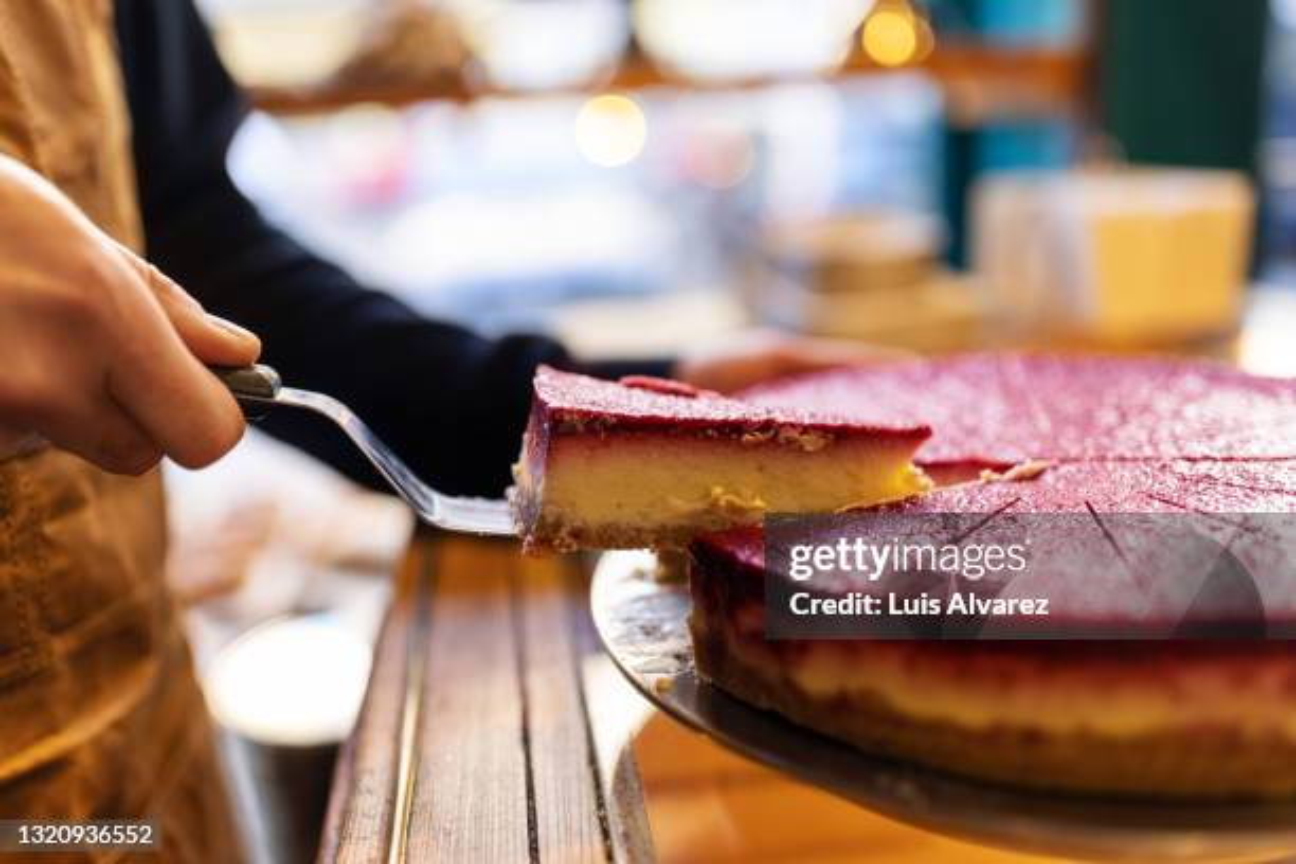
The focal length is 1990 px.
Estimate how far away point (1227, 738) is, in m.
0.497
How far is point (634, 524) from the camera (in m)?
0.563
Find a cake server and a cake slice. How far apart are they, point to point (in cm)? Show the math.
Cake server: at (373, 450), depth ≈ 56.0 cm
Cake slice: at (689, 464), depth ≈ 55.8 cm
Offset across the image ≈ 8.9 cm
Depth offset = 56.0 - 55.8 = 0.2 cm
Total distance = sqrt(offset across the image^2 + depth offset^2) = sqrt(8.9^2 + 0.2^2) = 8.9 cm
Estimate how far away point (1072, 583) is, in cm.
50.3
